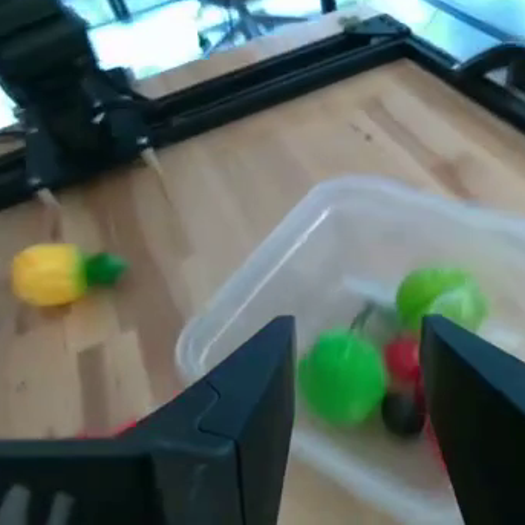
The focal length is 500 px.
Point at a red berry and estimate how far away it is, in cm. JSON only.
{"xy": [401, 351], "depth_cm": 28.6}
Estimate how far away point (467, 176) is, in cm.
42.3
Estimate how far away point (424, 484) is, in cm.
25.9
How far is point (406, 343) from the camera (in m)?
0.289
